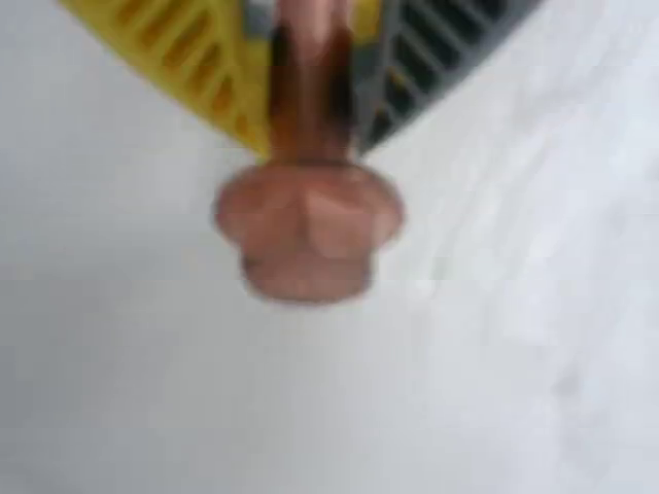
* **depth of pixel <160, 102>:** 18.1 cm.
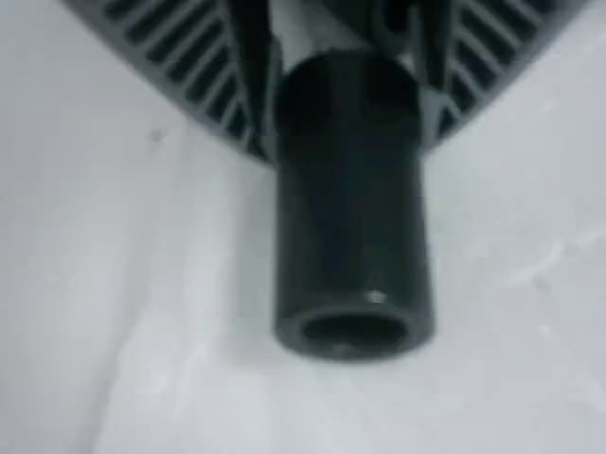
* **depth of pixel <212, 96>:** 10.0 cm.
